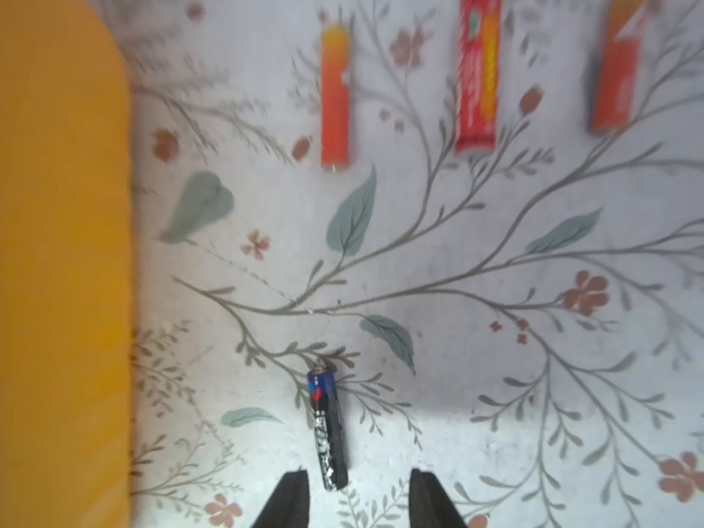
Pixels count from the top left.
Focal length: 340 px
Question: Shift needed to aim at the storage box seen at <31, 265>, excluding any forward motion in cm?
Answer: 8.4 to the left; 5.6 up

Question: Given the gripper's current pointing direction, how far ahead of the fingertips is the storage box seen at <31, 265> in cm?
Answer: 1.8

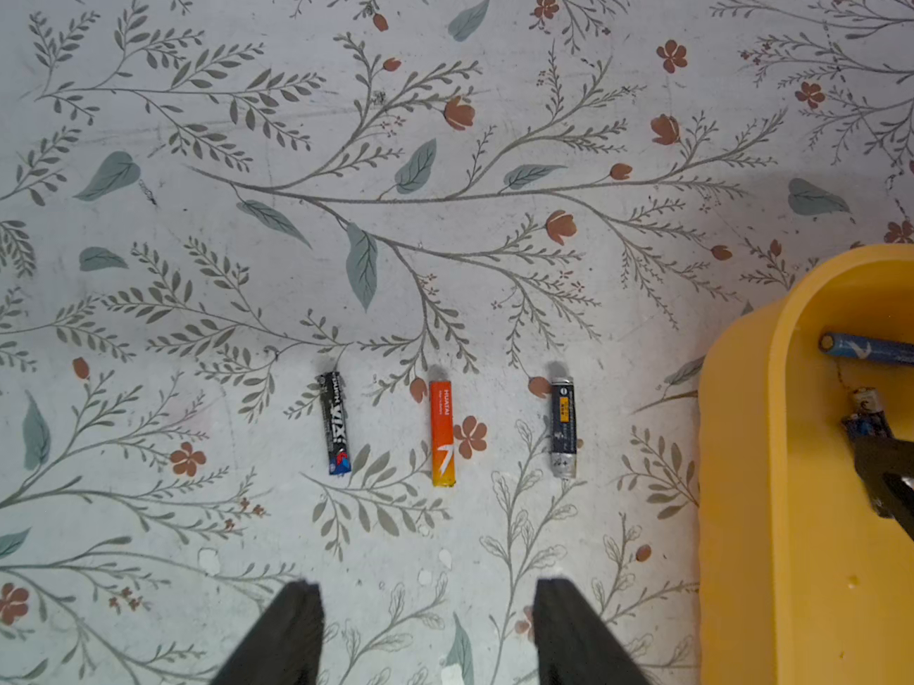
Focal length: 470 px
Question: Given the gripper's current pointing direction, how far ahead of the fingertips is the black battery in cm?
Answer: 10.6

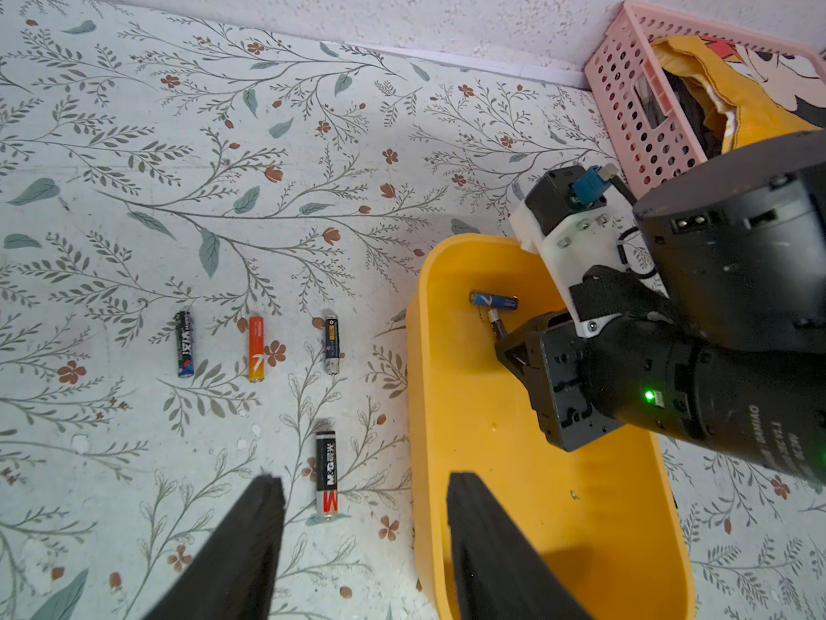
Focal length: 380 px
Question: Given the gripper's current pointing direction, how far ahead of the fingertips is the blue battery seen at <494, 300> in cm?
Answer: 21.9

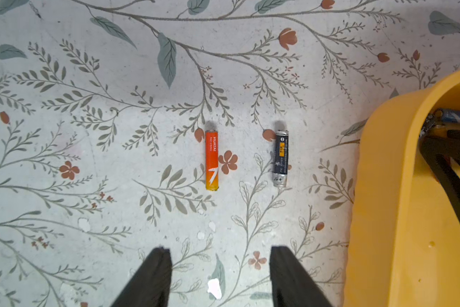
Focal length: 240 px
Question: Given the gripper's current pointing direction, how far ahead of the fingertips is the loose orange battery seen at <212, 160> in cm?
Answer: 9.0

